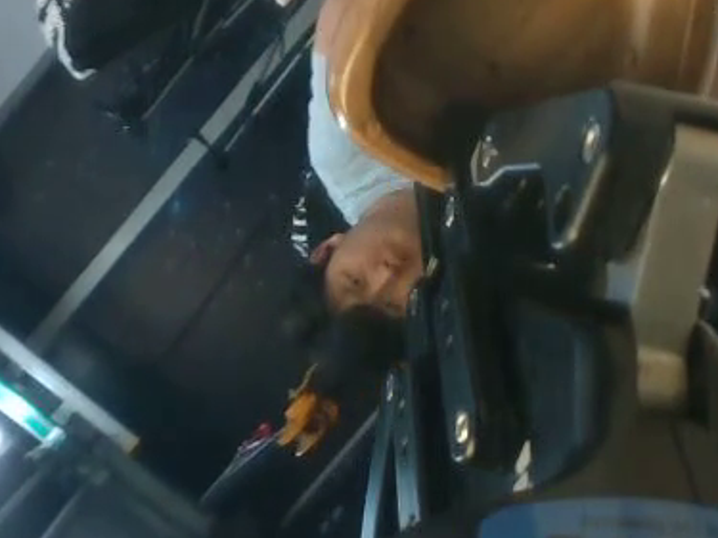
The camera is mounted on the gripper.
Quick one: point (x=353, y=357) nearer the lens than point (x=144, y=466)? Answer yes or no.

Yes.

Which lies at the greater depth: point (x=85, y=69) or point (x=113, y=146)?

Point (x=113, y=146).

How far are point (x=144, y=466) and point (x=85, y=69) from each other in feet?

Around 7.6 ft.

camera to point (x=247, y=129) distance pls
Answer in feet.

Around 14.6 ft.

Checking: how far is point (x=297, y=493) from my camera right now in feet?

Around 15.7 ft.

